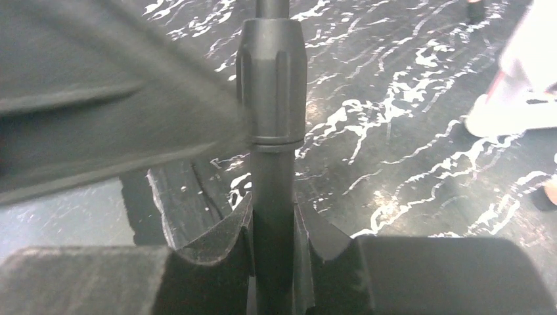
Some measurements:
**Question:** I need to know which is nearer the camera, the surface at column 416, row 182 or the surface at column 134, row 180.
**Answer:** The surface at column 416, row 182

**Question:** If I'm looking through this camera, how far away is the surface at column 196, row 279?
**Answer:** 46 millimeters

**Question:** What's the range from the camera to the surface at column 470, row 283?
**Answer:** 31 millimeters

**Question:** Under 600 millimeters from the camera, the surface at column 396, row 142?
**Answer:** Yes

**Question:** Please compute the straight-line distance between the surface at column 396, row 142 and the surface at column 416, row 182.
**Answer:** 53 millimeters

